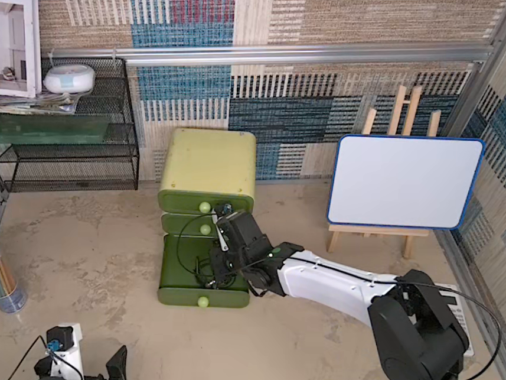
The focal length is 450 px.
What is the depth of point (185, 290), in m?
0.961
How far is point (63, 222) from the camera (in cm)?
116.4
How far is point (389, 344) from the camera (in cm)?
52.9
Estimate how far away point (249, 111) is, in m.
1.104
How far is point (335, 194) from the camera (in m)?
0.999
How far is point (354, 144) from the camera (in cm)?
95.2
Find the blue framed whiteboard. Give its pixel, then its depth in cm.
(368, 178), 98.0 cm
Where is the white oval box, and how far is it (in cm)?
(71, 77), 87.7 cm
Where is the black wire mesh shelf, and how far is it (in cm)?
(77, 140), 95.8 cm
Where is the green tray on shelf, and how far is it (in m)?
(61, 129), 1.004 m
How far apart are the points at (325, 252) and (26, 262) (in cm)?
72.4
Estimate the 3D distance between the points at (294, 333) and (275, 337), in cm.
4.1
